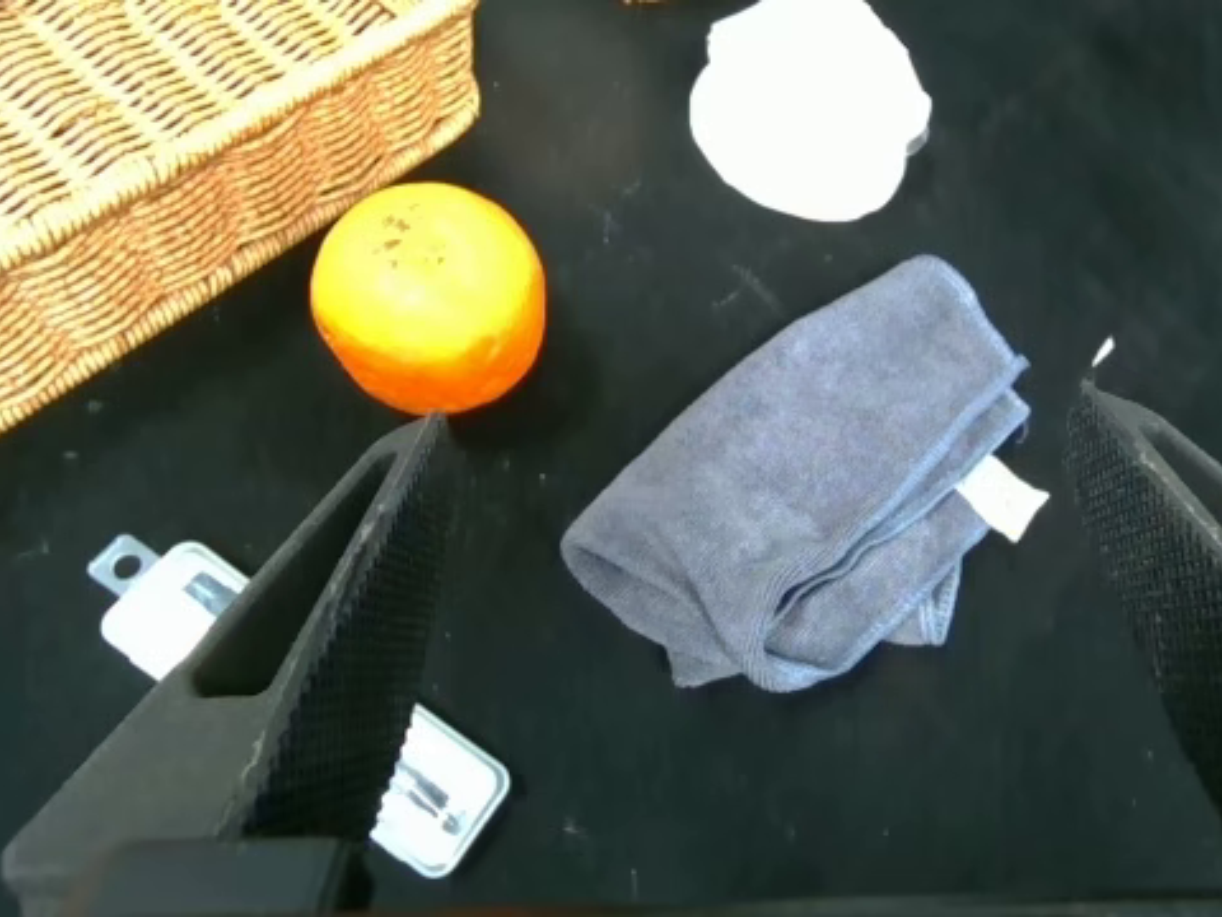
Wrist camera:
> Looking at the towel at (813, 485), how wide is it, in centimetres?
The towel at (813, 485): about 12.0 centimetres.
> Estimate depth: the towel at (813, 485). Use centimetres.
It's about 28.8 centimetres away.
